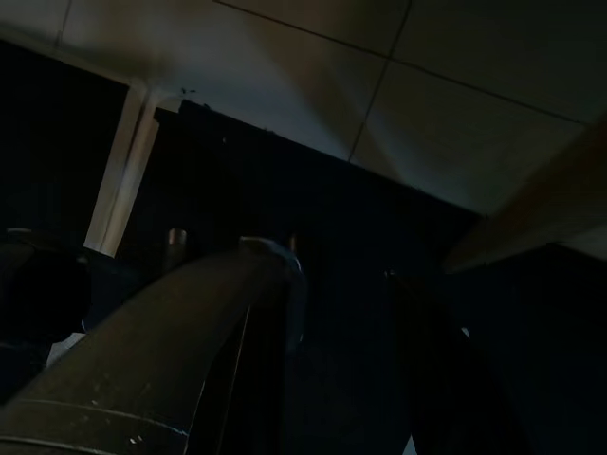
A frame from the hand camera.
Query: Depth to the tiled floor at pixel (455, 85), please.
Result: 61.5cm
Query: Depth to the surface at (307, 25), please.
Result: 64.0cm
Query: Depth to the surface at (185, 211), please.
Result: 68.3cm
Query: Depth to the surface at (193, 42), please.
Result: 66.7cm
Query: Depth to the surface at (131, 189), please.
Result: 69.6cm
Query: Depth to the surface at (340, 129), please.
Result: 63.8cm
